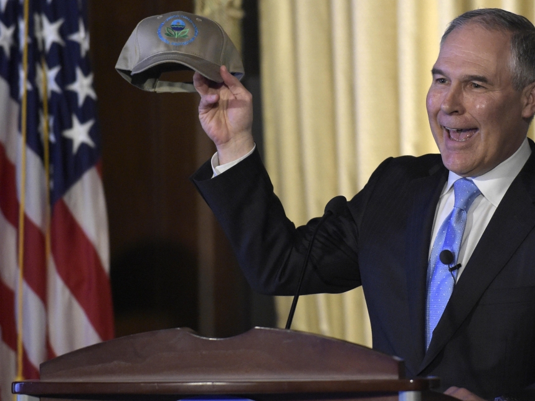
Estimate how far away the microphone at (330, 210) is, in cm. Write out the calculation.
Opposite edges: (345, 197), (285, 328)
Real size parallel to the image plane: about 22.7 cm
Apparent size = sqrt((345 - 285)^2 + (328 - 197)^2) = 144 px
Focal length: about 4940 px
Distance = focal length * real size / apparent size = 4940 * 22.7 / 144 = 778.7 cm
